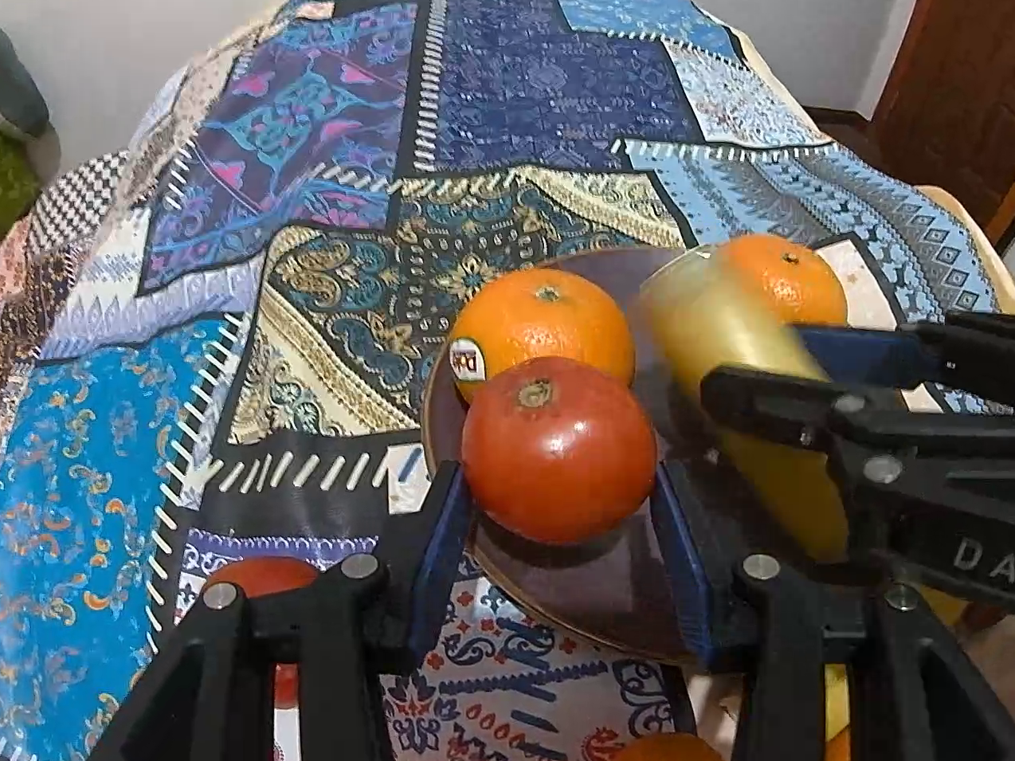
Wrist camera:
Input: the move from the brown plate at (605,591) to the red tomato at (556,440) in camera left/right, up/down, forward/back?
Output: Left 0.013m; up 0.051m; back 0.028m
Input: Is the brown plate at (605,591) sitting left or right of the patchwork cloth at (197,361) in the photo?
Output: Right
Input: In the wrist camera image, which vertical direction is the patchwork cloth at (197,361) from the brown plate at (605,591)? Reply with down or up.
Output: Up
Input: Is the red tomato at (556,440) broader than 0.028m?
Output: Yes
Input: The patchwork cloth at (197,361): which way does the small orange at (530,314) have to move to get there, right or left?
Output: Left
